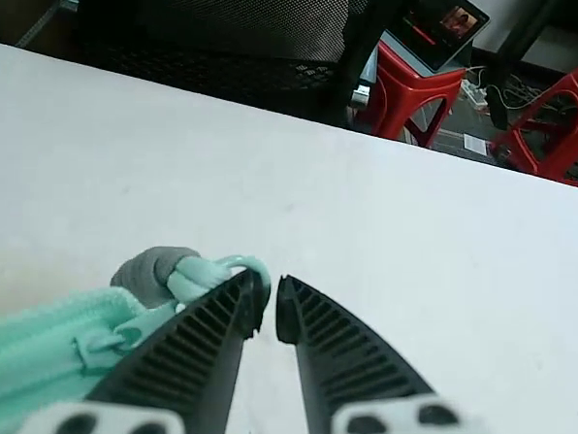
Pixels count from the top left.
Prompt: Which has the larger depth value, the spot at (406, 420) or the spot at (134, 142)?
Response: spot at (134, 142)

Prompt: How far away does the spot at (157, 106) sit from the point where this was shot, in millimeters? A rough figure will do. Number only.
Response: 435

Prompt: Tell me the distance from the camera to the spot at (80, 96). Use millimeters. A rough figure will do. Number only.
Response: 417

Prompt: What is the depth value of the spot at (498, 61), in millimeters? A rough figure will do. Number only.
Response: 1910

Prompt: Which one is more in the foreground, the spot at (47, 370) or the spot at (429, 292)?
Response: spot at (47, 370)

